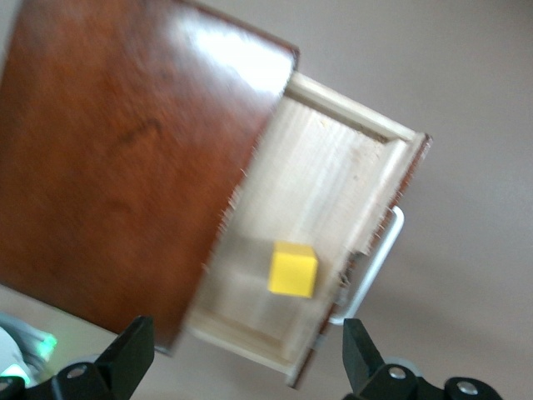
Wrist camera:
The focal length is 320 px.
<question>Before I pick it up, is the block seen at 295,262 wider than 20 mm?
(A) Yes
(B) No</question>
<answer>A</answer>
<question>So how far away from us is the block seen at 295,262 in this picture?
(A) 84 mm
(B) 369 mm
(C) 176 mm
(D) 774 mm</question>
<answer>B</answer>
